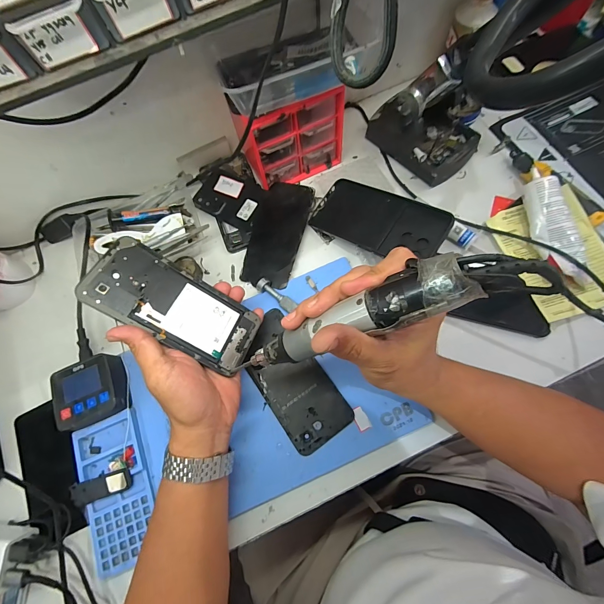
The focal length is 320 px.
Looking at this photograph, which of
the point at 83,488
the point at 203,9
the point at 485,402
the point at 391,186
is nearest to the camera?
the point at 203,9

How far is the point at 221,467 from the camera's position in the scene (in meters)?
0.297

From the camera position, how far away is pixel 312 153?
1.440 feet

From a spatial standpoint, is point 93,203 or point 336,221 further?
point 93,203

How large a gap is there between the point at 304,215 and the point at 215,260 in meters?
0.138

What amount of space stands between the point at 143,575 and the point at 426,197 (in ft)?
1.711

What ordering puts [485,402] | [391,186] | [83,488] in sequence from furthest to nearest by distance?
[391,186] → [83,488] → [485,402]

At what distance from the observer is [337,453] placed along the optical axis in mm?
340

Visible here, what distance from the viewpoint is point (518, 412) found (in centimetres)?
28.9

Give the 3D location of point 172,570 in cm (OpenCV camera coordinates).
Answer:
(-10.9, 22.6, 26.5)

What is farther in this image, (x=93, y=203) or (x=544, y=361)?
(x=93, y=203)

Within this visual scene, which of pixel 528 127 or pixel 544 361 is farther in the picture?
pixel 528 127

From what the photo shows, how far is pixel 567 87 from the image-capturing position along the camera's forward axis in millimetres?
177

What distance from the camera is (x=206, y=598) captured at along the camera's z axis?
0.900 feet

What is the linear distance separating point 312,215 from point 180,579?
0.410m

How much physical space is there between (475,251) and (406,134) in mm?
174

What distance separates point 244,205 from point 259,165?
6.0 centimetres

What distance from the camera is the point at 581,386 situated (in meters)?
1.051

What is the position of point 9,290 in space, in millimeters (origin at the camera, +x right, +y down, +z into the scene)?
(-384, -15, 414)

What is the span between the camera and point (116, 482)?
1.120 ft

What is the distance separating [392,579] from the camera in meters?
0.304

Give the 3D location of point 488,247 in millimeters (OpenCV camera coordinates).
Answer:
(234, -69, 397)

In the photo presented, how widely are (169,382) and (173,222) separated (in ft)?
0.810
